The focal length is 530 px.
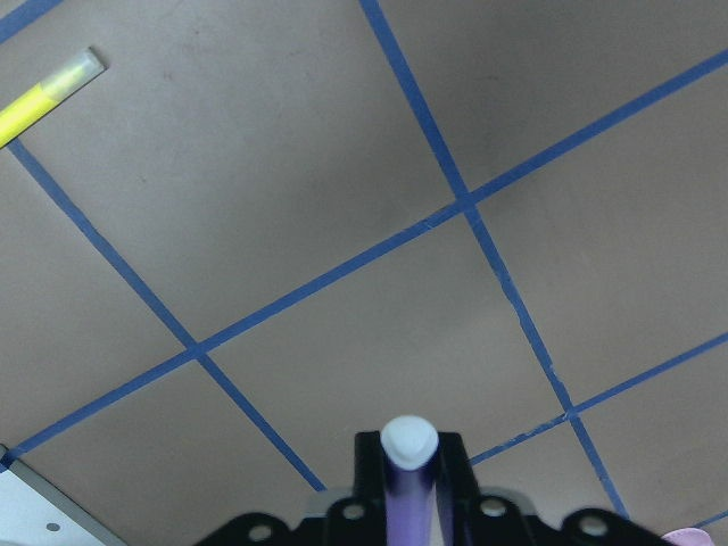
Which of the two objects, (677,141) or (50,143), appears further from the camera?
(677,141)

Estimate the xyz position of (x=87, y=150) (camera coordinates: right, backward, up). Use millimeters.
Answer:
(-184, -347, 82)

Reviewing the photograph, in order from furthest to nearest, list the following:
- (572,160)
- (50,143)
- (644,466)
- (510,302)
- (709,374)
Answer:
(644,466) → (709,374) → (510,302) → (572,160) → (50,143)

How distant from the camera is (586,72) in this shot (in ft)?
1.168

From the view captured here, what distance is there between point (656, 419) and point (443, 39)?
40.5 centimetres

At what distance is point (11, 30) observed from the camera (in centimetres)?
31.1

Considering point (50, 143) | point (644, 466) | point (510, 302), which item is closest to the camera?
point (50, 143)

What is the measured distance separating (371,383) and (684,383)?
0.962ft

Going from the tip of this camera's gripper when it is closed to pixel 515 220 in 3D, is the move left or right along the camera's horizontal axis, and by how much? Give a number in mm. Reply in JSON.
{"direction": "right", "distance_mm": 100}

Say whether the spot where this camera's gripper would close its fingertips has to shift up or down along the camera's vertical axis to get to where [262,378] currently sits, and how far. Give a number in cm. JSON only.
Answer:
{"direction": "down", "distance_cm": 2.8}

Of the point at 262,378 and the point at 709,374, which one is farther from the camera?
the point at 709,374

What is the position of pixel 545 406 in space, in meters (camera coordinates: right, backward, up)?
(0.163, -0.484, -0.121)

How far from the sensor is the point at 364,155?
36.6 centimetres

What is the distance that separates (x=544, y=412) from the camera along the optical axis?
487 mm

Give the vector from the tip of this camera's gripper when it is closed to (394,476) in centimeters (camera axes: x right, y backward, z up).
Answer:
(-0.5, 1.6, 0.2)

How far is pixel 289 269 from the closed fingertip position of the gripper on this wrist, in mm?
256

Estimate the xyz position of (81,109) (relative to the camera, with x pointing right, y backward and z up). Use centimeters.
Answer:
(-18.2, -33.5, 10.5)

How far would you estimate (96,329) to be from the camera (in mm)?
403

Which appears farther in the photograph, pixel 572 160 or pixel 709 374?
pixel 709 374

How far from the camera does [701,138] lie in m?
0.385

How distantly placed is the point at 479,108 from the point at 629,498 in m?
0.444

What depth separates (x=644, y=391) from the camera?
488 mm

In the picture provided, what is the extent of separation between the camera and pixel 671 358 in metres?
0.474

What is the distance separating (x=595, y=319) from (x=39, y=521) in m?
0.517

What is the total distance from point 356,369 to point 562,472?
248mm

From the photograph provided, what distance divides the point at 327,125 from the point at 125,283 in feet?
0.619

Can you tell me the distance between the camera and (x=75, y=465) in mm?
458
